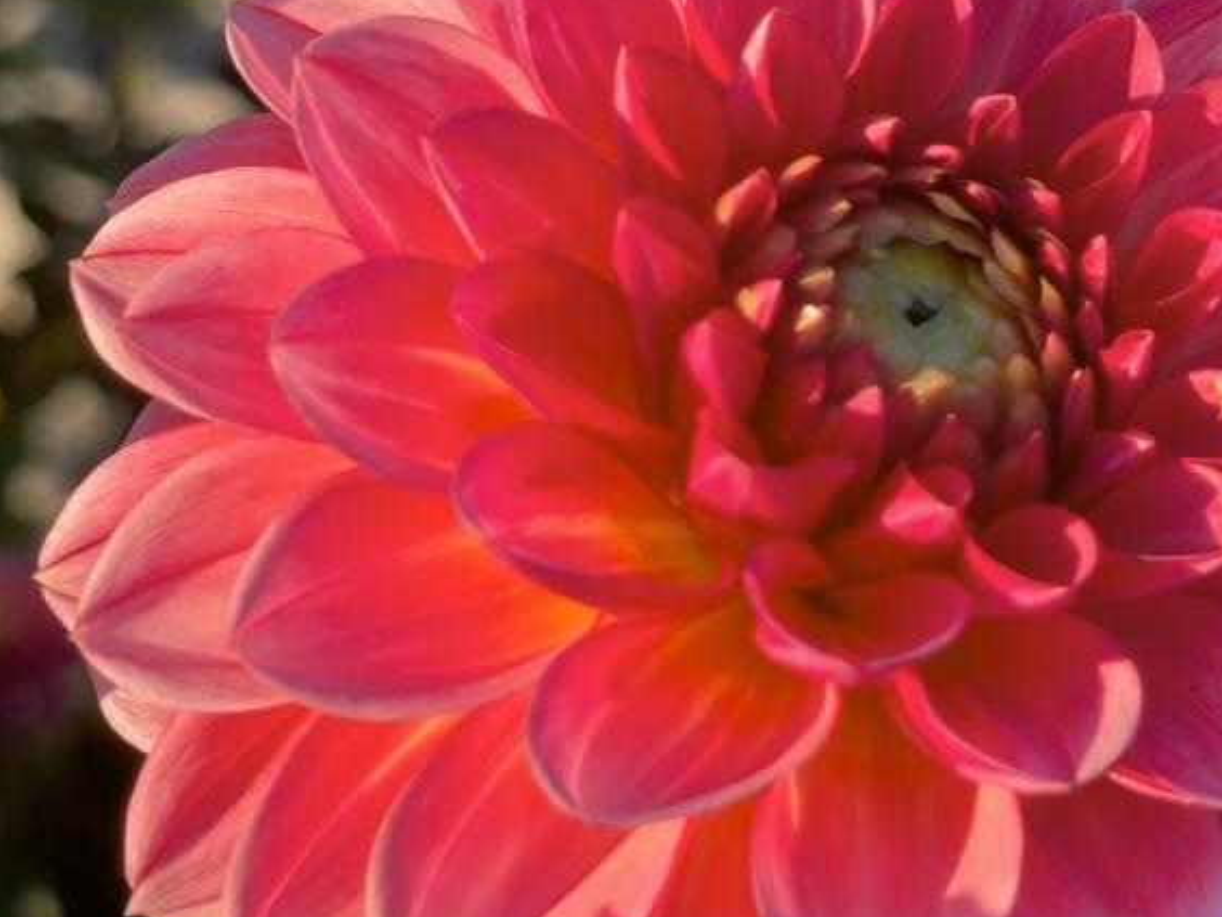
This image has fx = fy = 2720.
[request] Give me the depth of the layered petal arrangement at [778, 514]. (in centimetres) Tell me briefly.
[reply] Estimated at 23.7 cm.
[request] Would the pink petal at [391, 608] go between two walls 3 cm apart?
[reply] yes
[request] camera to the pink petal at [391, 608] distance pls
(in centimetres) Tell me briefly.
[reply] Roughly 22.6 cm.
